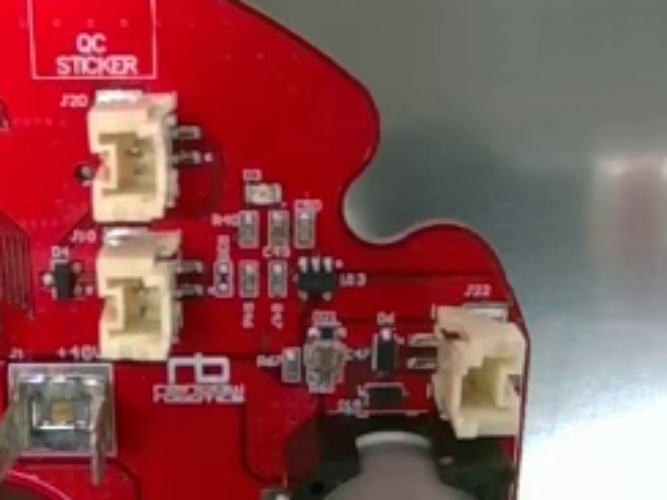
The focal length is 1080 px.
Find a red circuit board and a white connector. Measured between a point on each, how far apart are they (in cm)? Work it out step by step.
Red circuit board: at (195, 471), depth: about 10.1 cm
White connector: at (135, 143), depth: about 9.1 cm
Gap across the image: about 3.0 cm
Depth gap = 10.1 - 9.1 = 1.0 cm
Distance = sqrt(gap across the image^2 + depth gap^2) = sqrt(3.0^2 + 1.0^2) = 3.2 cm
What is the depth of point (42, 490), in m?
0.10
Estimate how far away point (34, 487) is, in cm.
10.1
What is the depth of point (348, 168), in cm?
9.5
